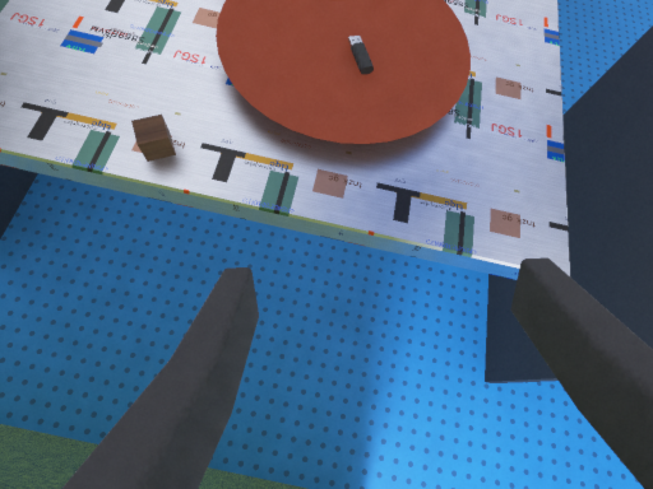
the USB stick seen at (361, 55) less than 200 mm from the end effector fingertips
Yes or no?
Answer: no
distance left right from fingers to the block seen at (153, 138)? Give it in mm. Count right as positive.
Answer: -155
how far to the plate seen at (323, 71) from the fingertips
Give it in mm.
Answer: 331
